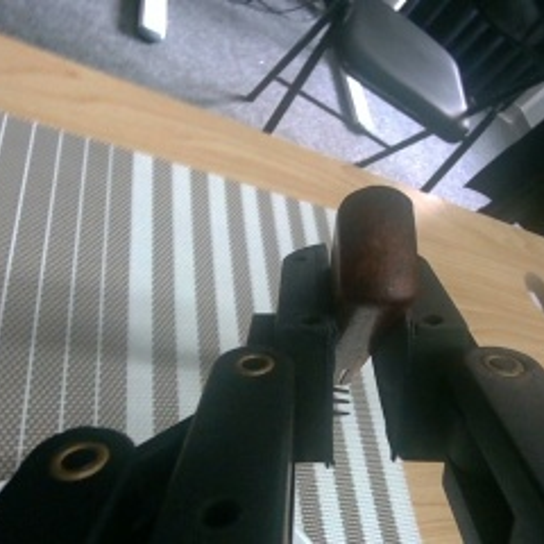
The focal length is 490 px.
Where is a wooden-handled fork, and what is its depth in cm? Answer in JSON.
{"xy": [372, 257], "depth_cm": 8.3}
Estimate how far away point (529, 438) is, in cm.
5.7
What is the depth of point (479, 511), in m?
0.066
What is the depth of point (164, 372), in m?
0.222
